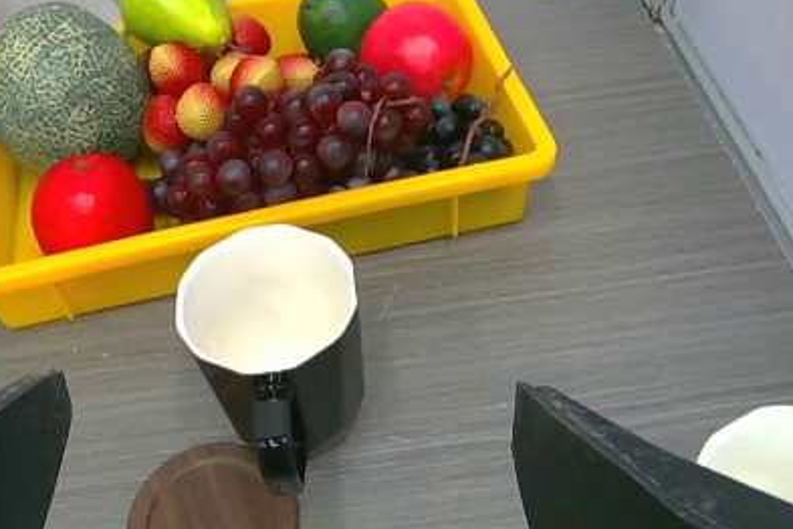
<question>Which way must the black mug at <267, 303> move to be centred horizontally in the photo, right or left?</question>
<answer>right</answer>
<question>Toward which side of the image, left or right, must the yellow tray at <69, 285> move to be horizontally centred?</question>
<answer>right</answer>
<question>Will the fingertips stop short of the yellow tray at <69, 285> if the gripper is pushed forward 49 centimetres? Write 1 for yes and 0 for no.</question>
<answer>0</answer>
